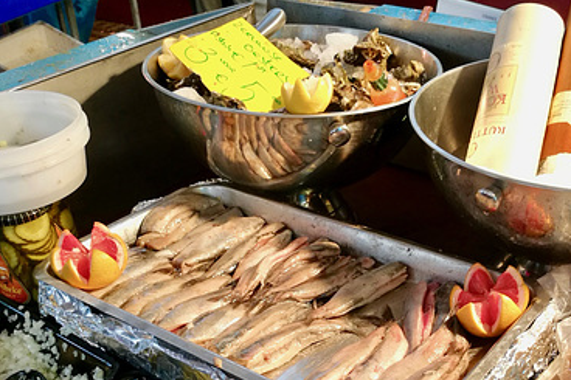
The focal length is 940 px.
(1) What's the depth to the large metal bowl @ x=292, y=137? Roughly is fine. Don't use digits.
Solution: One hundred twelve centimetres
